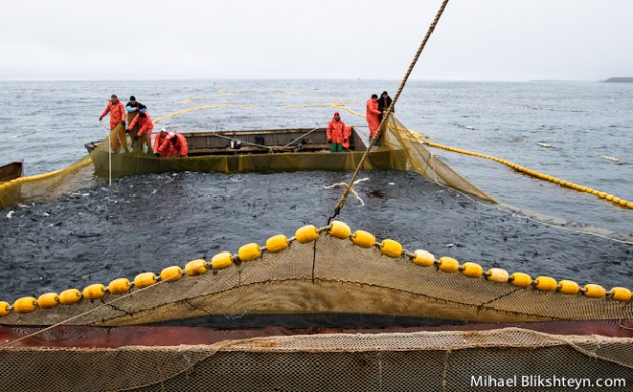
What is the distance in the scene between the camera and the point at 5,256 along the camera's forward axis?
8.41 metres

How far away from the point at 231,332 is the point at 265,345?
1231mm

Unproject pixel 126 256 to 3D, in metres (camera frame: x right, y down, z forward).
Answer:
(-3.97, 1.26, 8.58)

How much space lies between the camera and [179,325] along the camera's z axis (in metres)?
5.20

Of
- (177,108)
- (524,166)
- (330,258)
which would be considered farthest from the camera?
(177,108)

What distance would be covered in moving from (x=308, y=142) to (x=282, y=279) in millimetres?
13018

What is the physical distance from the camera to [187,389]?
367 centimetres

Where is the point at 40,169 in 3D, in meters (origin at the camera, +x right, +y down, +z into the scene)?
(-11.99, -1.15, 17.78)

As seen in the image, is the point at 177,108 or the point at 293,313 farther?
the point at 177,108

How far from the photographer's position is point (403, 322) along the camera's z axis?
538 cm

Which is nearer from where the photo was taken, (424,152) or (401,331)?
(401,331)

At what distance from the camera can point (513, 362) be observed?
3.74 metres

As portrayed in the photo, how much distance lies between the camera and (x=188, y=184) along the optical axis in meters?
13.2

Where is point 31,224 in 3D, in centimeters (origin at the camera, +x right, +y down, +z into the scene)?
(-691, 69, 991)

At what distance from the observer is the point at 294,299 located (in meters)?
5.16

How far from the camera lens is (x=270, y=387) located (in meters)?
3.72

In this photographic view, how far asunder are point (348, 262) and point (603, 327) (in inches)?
125

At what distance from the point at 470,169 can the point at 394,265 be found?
14558 mm

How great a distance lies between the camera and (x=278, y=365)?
3637 millimetres

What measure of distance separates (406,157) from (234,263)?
9936 mm

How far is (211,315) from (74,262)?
4.73 m

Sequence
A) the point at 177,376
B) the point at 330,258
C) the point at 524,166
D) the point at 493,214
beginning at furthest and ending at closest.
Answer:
the point at 524,166 > the point at 493,214 > the point at 330,258 > the point at 177,376

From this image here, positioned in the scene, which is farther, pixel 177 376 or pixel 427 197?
pixel 427 197
